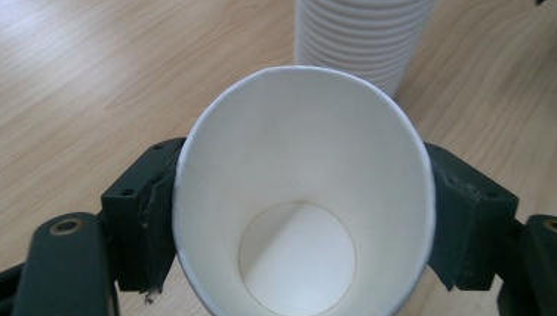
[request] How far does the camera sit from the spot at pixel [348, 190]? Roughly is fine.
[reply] 12 centimetres
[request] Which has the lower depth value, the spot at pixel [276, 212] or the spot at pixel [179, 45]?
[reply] the spot at pixel [276, 212]
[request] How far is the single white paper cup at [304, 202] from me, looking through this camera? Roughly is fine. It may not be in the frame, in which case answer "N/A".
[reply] 15 centimetres
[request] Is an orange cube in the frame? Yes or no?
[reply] no
